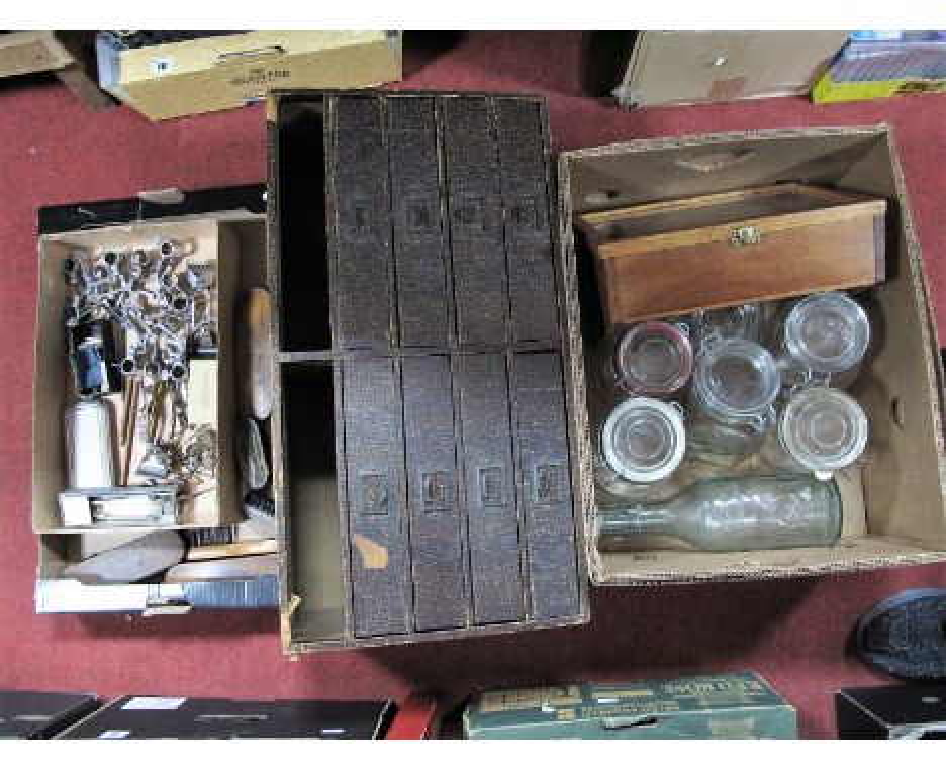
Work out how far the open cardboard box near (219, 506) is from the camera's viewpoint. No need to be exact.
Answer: Close to 187cm.
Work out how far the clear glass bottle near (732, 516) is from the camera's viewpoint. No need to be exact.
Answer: Close to 178cm.
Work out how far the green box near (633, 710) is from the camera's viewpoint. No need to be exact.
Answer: Close to 177cm.
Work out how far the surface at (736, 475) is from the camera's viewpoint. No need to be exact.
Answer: Close to 181cm.
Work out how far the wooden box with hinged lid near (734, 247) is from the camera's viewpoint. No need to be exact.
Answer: Close to 170cm.
